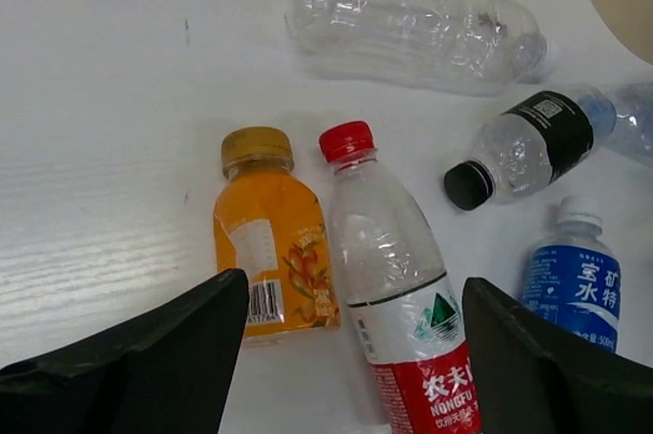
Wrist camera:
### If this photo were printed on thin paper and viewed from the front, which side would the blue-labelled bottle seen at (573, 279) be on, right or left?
right

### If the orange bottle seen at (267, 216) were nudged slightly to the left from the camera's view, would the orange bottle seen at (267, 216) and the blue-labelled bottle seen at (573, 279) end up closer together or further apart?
further apart

